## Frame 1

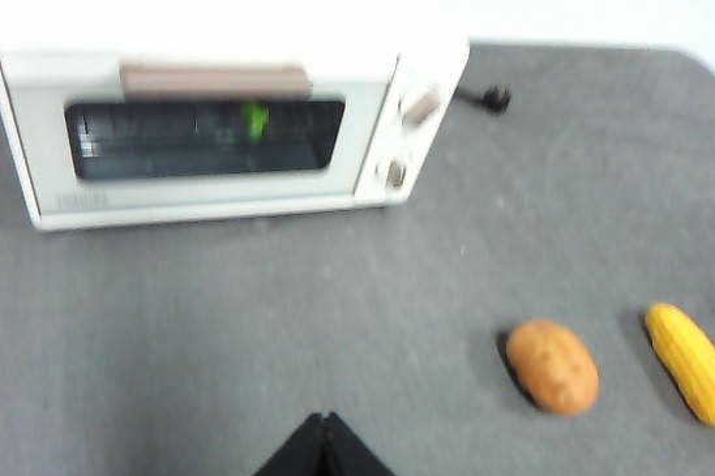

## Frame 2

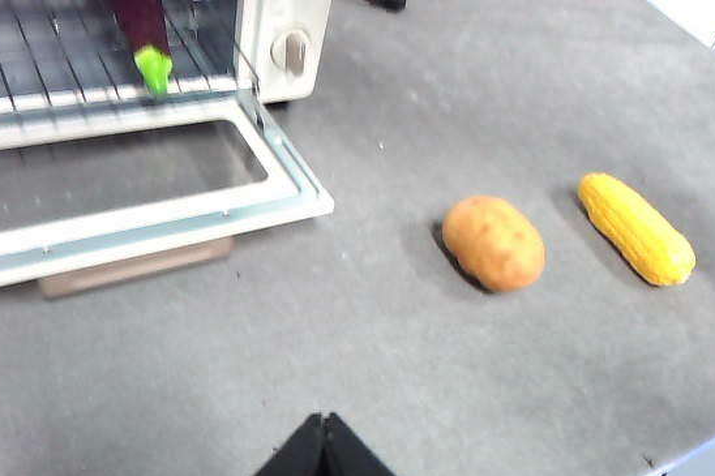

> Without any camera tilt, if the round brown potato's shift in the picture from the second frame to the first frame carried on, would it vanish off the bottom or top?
Bottom.
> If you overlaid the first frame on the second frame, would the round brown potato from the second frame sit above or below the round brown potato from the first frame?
Above.
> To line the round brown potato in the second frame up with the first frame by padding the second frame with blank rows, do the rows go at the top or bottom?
Top.
